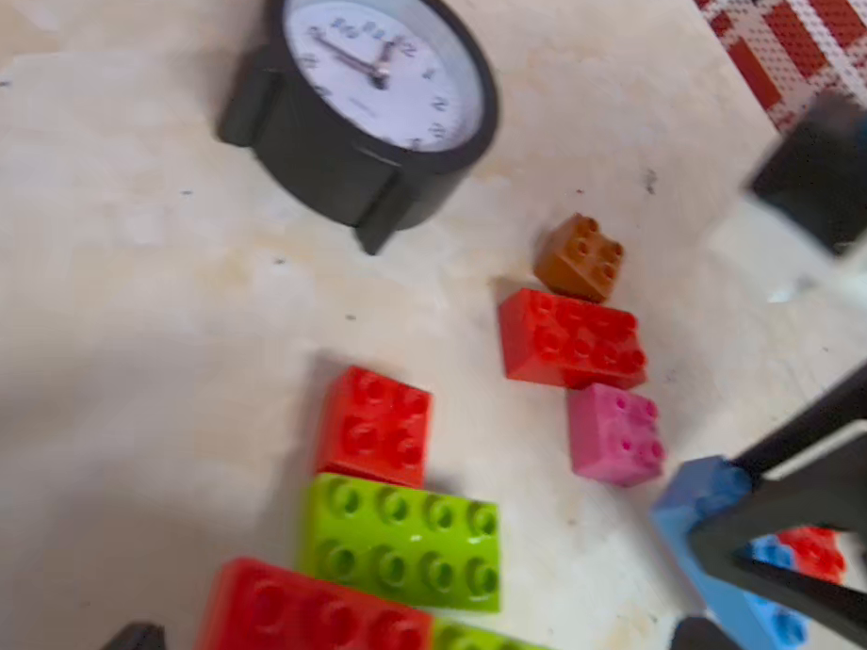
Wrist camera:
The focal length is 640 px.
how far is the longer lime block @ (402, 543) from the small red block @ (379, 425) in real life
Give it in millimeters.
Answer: 34
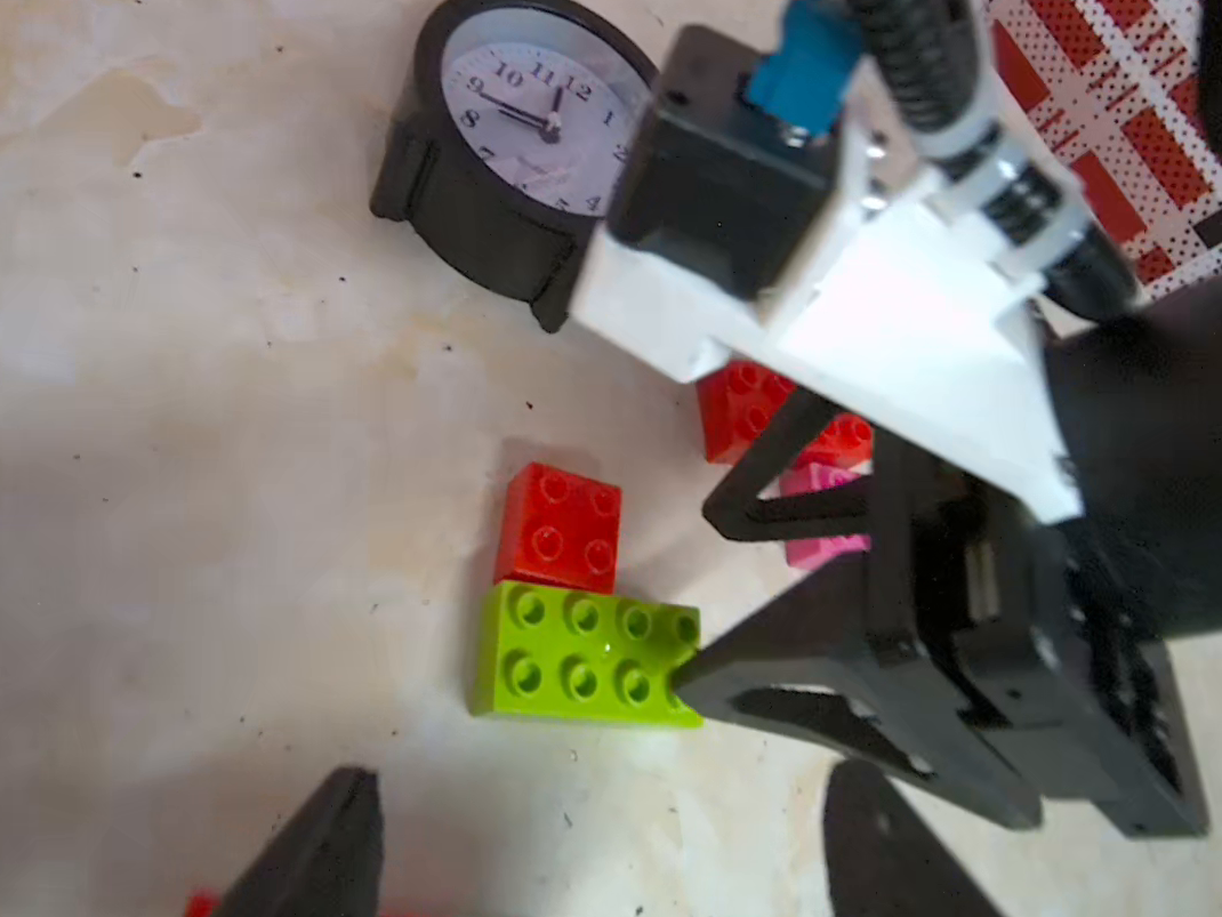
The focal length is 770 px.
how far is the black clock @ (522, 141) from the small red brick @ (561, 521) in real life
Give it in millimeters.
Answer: 126
